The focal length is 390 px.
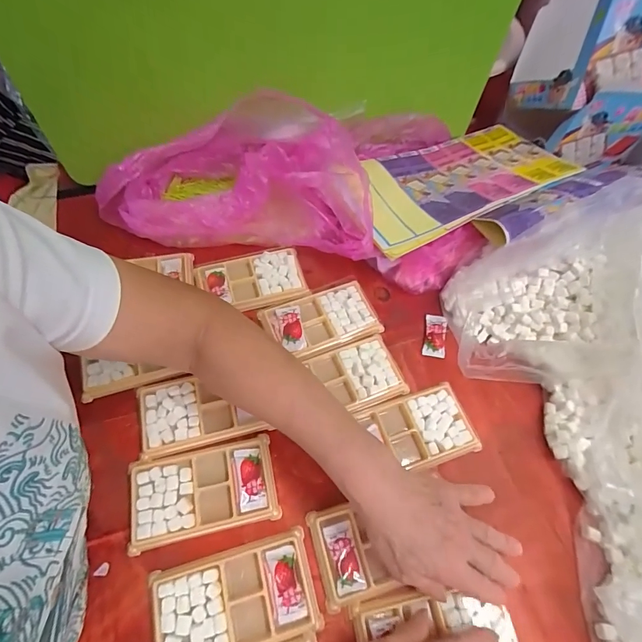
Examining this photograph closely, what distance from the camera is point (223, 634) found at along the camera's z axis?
32.2 centimetres

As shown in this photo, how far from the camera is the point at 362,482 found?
0.997 ft

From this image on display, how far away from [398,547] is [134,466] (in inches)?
10.25

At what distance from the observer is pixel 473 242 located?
522 mm

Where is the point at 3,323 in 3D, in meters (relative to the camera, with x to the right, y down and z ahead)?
(-0.169, 0.001, 0.206)

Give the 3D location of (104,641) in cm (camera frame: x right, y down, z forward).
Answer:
(-18.0, 26.7, 32.2)

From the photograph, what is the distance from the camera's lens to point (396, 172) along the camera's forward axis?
1.919ft

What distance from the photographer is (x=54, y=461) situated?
0.241 meters

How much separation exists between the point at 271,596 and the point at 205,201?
46.3 centimetres

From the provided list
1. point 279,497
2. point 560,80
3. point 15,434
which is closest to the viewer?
point 15,434

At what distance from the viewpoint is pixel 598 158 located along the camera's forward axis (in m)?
0.620

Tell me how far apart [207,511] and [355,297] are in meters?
0.291

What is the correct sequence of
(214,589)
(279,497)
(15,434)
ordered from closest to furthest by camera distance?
(15,434)
(214,589)
(279,497)

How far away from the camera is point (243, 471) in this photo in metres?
0.382

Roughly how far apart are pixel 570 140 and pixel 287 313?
50.5 cm

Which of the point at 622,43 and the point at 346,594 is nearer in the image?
the point at 346,594

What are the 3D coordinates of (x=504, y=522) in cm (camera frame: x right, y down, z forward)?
(18.5, 20.3, 38.9)

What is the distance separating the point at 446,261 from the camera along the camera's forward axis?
1.726 feet

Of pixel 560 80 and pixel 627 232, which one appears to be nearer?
pixel 627 232

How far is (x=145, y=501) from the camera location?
366 mm

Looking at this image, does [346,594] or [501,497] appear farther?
[501,497]

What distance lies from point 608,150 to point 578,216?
0.881 ft

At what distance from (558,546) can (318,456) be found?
0.269 m
